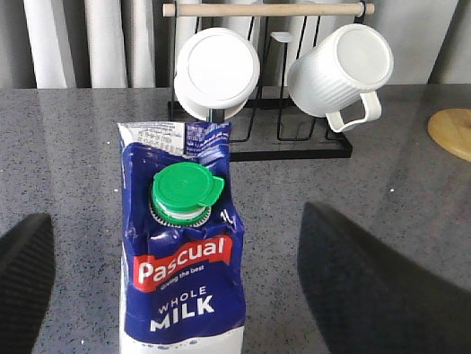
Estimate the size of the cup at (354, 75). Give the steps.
Real size ≈ 11.3 cm
Opposite edges: (306, 112), (389, 49)
Apparent size = sqrt((389 - 306)^2 + (112 - 49)^2) = 104 px
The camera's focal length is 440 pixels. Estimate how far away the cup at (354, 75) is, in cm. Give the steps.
Depth = focal length * real size / apparent size = 440 * 11.3 / 104 = 47.8 cm
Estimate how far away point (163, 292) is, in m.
0.215
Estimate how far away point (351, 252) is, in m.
0.084
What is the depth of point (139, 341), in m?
0.233
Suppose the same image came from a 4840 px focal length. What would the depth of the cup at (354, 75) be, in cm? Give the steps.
Depth = focal length * real size / apparent size = 4840 * 11.3 / 104 = 525.9 cm
